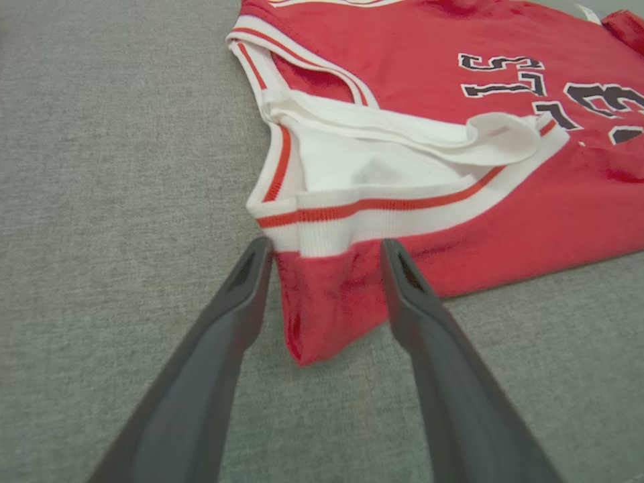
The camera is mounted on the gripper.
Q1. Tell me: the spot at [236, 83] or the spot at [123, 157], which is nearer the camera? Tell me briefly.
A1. The spot at [123, 157] is nearer.

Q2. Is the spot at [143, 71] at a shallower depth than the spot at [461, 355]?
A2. no

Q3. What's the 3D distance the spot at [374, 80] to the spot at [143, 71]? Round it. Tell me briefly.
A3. Best guess: 5 inches.

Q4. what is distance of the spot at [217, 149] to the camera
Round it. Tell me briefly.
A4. It's 6 inches away.

